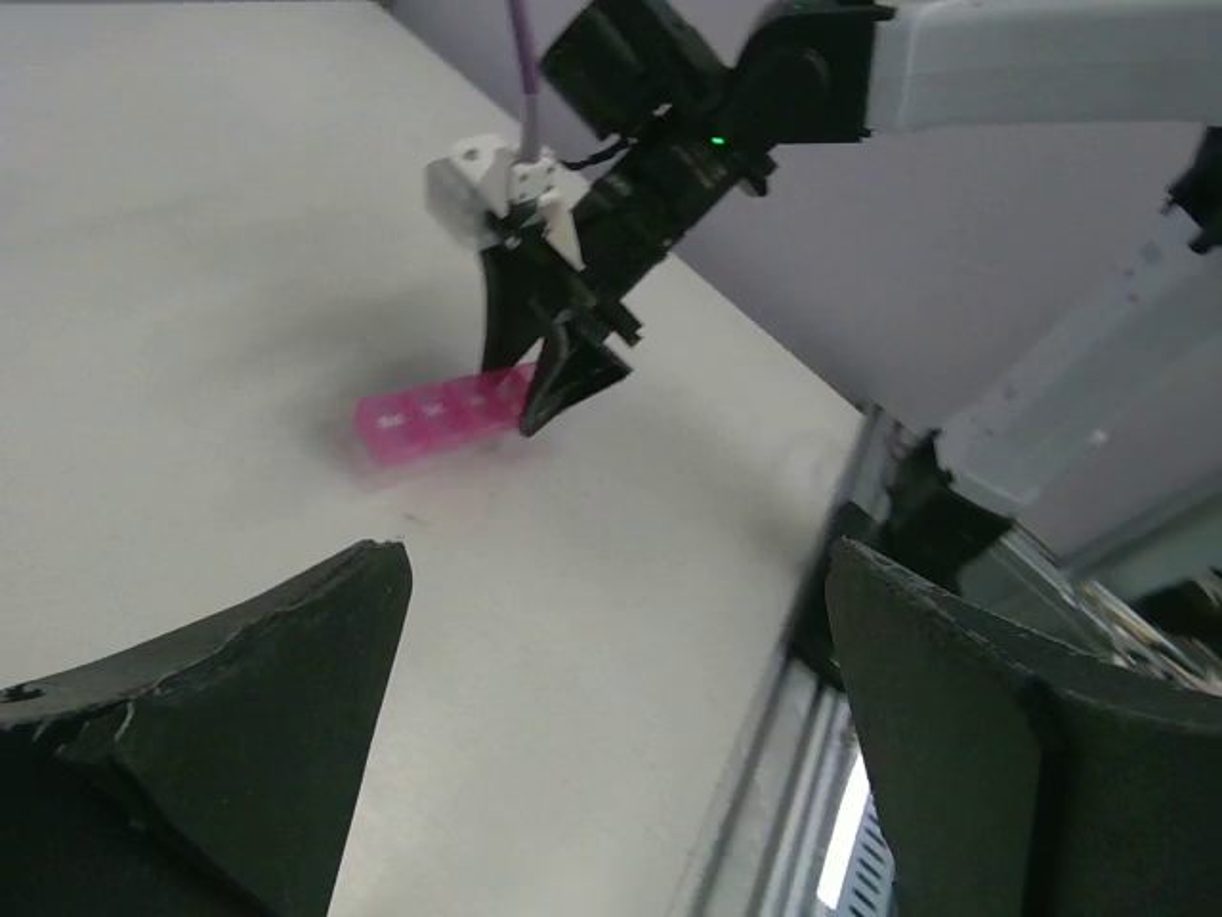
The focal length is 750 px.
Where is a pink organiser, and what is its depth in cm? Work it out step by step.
Position in the image: (409, 425)
Endpoints: (360, 436), (524, 400)
Size in pixels = sqrt((524 - 360)^2 + (436 - 400)^2) = 168 px
Physical size ≈ 10.4 cm
Depth = focal length * physical size / size in pixels = 750 * 10.4 / 168 = 46.4 cm
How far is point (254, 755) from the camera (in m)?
0.09
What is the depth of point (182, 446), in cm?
38.8
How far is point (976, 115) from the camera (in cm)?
35.1
